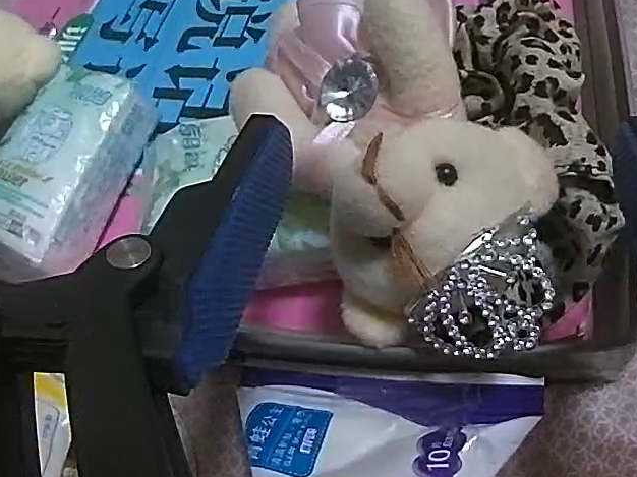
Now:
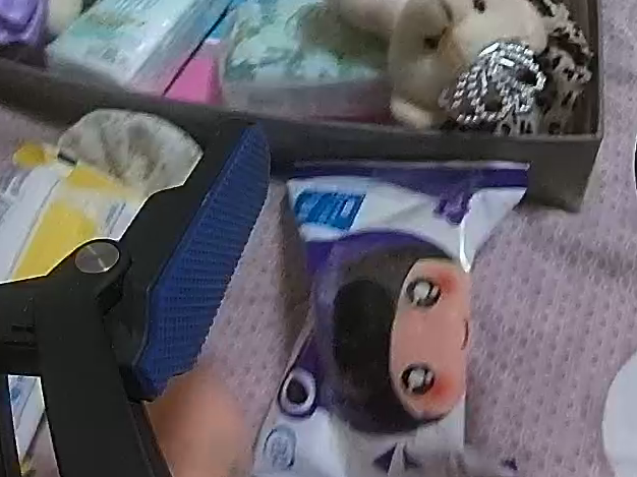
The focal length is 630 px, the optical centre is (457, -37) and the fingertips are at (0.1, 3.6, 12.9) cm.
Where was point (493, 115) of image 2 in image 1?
[480, 350]
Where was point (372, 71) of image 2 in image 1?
[322, 239]
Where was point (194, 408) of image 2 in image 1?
out of view
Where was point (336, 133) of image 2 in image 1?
[280, 339]
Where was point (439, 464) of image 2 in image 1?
out of view
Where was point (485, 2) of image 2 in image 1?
[456, 168]
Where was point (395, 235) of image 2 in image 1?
out of view
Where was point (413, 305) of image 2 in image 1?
out of view
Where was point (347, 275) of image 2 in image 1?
out of view
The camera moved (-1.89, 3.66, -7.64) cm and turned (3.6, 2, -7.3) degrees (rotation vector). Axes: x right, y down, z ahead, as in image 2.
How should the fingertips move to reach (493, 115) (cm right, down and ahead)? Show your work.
Match in image 1: (480, 350)
Lens distortion: too large to triangulate
Depth by eye ≈ 17.6 cm
Right of the camera = (x - centre x) * depth / focal length = (493 - 457) * 17.6 / 630 = 1.0 cm
Down from the camera = (y - centre y) * depth / focal length = (115 - (-37)) * 17.6 / 630 = 4.2 cm
From the fingertips = (right, down, depth) - fingertips = (1.0, 4.2, 17.6) - (0.1, 3.6, 12.9) = (0.9, 0.6, 4.7) cm
Between the fingers? no
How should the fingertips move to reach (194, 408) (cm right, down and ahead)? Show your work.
Match in image 1: out of view, so can't triangulate
Depth by eye ≈ 13.1 cm
Right of the camera ≈ -7.3 cm
Down from the camera ≈ 12.4 cm
From the fingertips = (right, down, depth) - fingertips = (-7.3, 12.4, 13.1) - (0.1, 3.6, 12.9) = (-7.4, 8.8, 0.2) cm
Between the fingers? no
